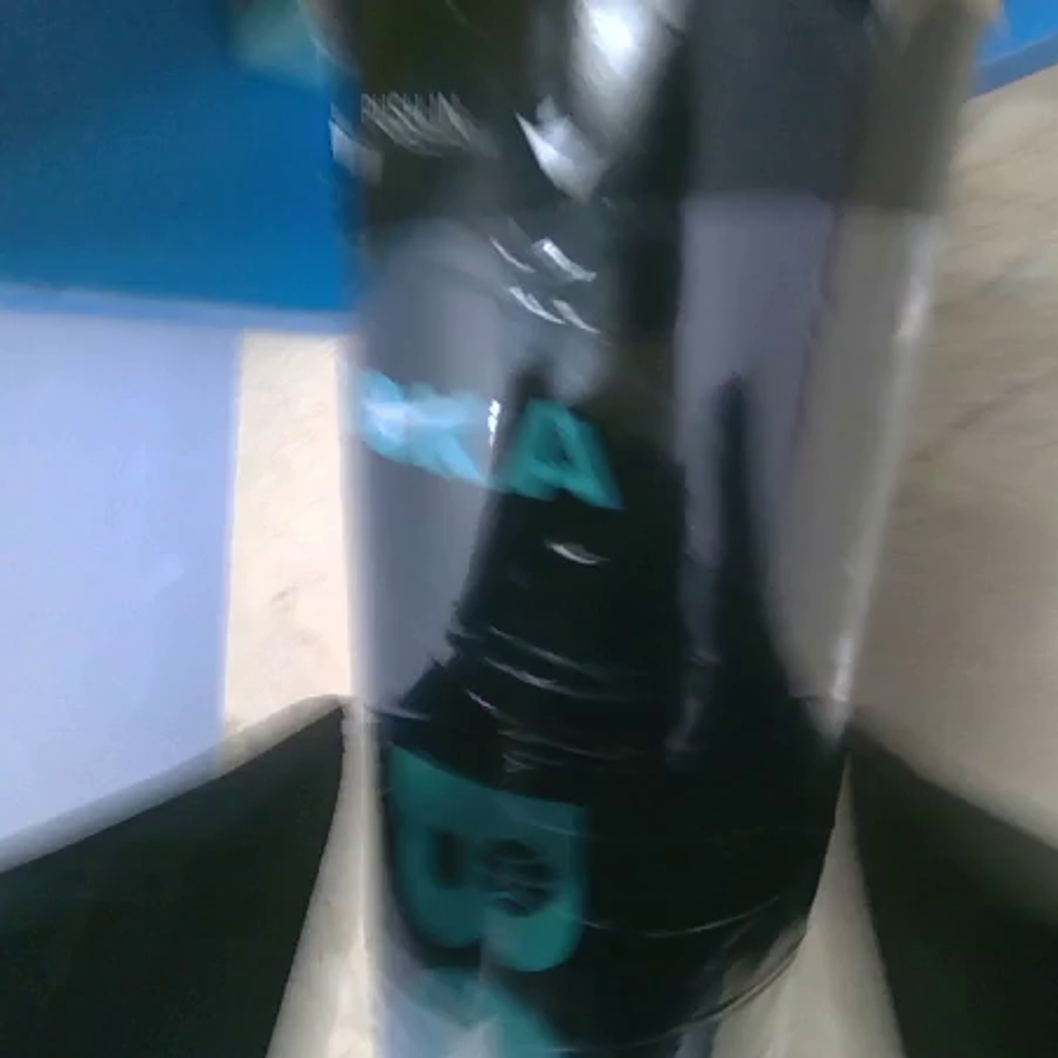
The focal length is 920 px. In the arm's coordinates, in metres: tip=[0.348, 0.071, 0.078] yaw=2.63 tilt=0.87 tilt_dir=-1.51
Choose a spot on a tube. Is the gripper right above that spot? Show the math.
Tube: at (547, 362)
Where the gripper would land: (764, 646)
Gap right in the image ≈ 0.027 m (as if seen from straight overhead; perspective puts the point's pixel left of the landing spot)
Gap up in the image ≈ 0.053 m
Image right, in the arm's axes = (cos(yaw), sin(yaw)) = (cos(2.63), sin(2.63)) = (-0.872, 0.490)
Image up, in the arm's axes = (-sin(yaw), cos(yaw)) = (-0.490, -0.872)
Move = gap right × image right + gap up × image up = 0.027 × (-0.872, 0.490) + 0.053 × (-0.490, -0.872) = (-0.050, -0.033) m
New position = tip + move = (0.348, 0.071) + (-0.050, -0.033) = (0.298, 0.038) m
Distance to move = √((-0.050)² + (-0.033)²) = 0.060 m
Lined up (within 0.02 m)? 0.060 ≥ 0.02, so no
